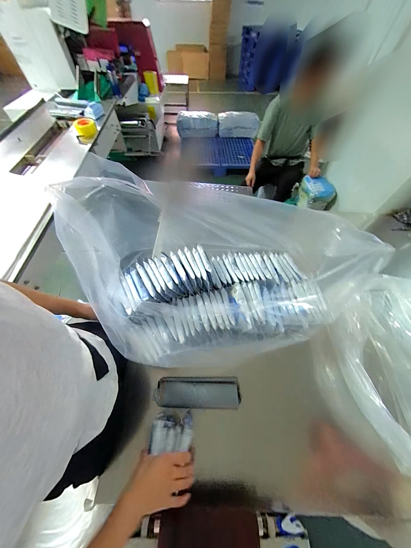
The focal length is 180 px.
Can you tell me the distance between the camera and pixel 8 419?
0.153 m

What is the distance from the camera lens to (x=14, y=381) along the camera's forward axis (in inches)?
6.61

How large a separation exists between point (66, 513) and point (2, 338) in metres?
0.768

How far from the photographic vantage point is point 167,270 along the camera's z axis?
532mm

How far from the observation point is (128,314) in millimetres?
471

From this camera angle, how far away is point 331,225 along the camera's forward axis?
13.75 inches

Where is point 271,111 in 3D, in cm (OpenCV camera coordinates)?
(58.3, -143.3, 159.8)

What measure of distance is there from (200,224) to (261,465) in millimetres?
980

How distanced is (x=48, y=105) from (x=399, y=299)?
2.553 metres

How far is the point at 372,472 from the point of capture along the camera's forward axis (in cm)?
57.2

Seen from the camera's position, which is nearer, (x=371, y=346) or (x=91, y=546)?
(x=91, y=546)

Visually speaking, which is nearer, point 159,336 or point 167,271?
point 159,336

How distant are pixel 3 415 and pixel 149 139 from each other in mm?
2786

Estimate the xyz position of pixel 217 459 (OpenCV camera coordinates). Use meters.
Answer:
(0.052, 0.794, 0.764)

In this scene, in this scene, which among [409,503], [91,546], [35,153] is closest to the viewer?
[91,546]

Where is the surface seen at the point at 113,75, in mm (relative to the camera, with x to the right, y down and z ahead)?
(-917, -1980, 1807)

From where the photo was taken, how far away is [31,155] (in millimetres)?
1074

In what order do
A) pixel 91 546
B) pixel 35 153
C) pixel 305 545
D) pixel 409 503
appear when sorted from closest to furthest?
pixel 91 546 < pixel 305 545 < pixel 409 503 < pixel 35 153

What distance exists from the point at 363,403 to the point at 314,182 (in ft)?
4.934

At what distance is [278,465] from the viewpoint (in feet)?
2.347

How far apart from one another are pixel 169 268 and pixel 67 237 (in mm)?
277

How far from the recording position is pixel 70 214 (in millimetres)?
267

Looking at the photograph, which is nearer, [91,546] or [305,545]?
[91,546]
